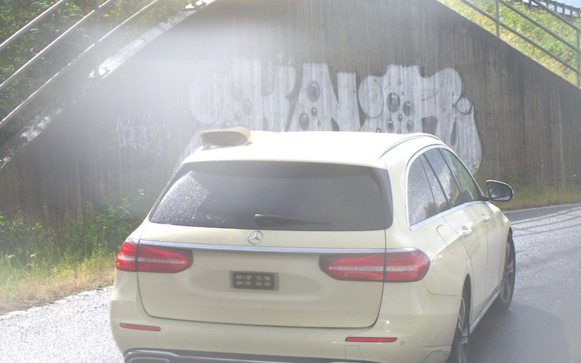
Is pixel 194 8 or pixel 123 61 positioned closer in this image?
pixel 123 61

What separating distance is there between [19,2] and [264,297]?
34.4 feet

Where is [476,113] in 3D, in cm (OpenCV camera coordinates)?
(319, -115, 2084)

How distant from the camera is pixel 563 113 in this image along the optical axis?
2216cm

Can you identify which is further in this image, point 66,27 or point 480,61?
point 480,61

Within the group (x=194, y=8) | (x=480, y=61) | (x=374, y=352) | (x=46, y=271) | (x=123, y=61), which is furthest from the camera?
(x=480, y=61)

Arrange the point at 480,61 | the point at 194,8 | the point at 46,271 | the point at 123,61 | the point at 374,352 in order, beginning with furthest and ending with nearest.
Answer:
the point at 480,61
the point at 194,8
the point at 123,61
the point at 46,271
the point at 374,352

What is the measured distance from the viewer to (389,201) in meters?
6.08

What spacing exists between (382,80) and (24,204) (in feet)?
24.6

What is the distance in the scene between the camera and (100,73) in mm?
15281

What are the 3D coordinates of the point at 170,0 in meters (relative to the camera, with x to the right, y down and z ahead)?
(-1.71, -2.57, 17.42)

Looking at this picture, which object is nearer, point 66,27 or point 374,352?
point 374,352

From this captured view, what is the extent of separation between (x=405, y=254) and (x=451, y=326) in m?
0.52

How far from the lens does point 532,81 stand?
2175 cm

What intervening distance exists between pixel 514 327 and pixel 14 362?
12.1 feet

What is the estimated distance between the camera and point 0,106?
13.6m

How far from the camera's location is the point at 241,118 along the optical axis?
55.0 ft

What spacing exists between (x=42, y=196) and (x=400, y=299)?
334 inches

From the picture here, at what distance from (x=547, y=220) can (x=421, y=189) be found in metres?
10.8

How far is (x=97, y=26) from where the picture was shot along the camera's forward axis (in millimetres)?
16731

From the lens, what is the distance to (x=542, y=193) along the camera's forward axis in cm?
2024

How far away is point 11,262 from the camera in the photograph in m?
12.5

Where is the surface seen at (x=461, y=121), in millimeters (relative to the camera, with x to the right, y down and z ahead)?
(2884, -1007, 20518)
